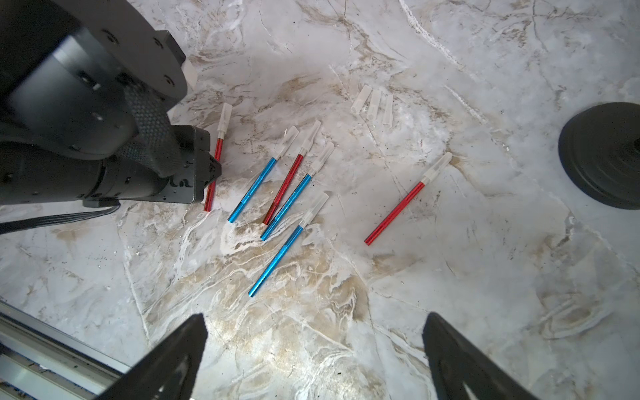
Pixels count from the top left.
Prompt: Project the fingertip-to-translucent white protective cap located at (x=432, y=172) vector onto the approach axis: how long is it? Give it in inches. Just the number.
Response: 7.4

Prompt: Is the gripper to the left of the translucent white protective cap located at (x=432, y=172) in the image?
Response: Yes.

